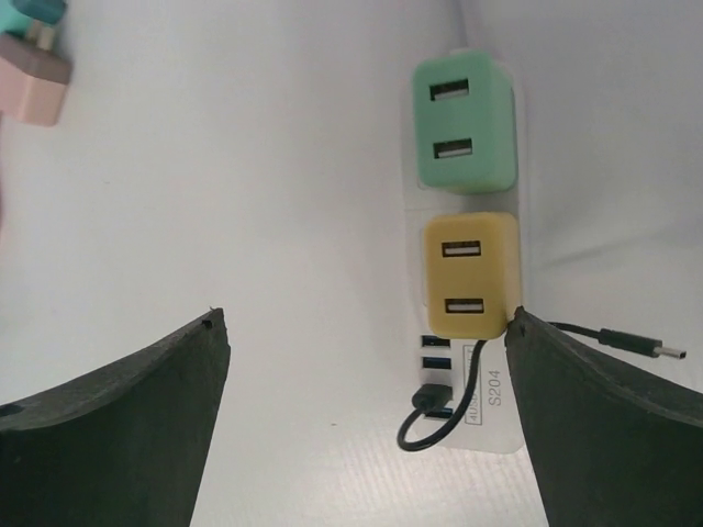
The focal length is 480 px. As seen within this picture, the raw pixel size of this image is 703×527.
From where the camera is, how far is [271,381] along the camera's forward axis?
0.879 feet

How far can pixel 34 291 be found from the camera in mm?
346

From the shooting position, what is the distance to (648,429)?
0.07 metres

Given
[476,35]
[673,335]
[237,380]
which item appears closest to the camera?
[673,335]

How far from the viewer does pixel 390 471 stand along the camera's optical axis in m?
0.24

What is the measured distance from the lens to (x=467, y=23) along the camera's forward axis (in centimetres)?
20.8

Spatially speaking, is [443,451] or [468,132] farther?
[443,451]

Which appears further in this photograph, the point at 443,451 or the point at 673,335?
the point at 443,451

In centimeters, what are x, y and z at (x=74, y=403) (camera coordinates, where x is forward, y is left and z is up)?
(7.9, 4.6, -2.3)

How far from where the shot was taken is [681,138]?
178 millimetres

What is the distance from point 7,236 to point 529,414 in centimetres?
38.1

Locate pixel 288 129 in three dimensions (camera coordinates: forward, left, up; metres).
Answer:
(0.251, 0.033, 0.071)

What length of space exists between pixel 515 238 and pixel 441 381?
7.3 centimetres

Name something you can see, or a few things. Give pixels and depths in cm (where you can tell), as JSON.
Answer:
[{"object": "yellow USB charger", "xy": [469, 272], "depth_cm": 14.6}, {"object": "short black USB cable", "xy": [642, 346]}, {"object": "green USB charger", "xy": [460, 123], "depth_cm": 14.3}]

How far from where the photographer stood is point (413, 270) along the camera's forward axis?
227mm

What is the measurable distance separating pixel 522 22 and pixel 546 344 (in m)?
0.15

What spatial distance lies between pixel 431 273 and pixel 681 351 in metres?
0.12

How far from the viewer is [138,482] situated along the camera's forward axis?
9.1 cm
